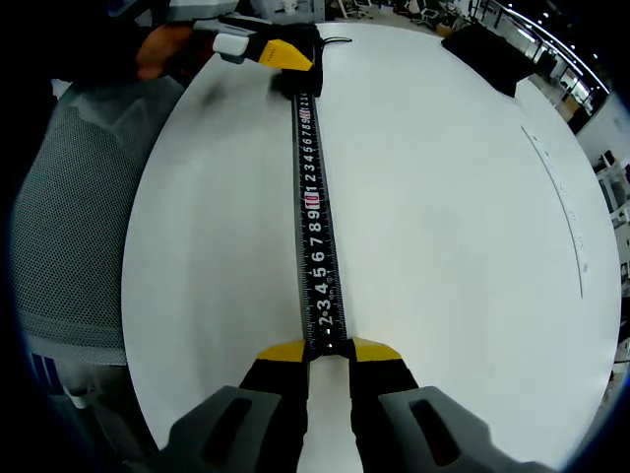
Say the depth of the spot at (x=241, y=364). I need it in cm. 12.0
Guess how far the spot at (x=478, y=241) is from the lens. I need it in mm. 137
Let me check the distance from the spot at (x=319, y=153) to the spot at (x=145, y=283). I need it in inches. 7.7
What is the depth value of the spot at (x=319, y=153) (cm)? 15.4
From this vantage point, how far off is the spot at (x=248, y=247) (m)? 0.144
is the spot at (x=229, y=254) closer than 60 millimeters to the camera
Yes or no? no
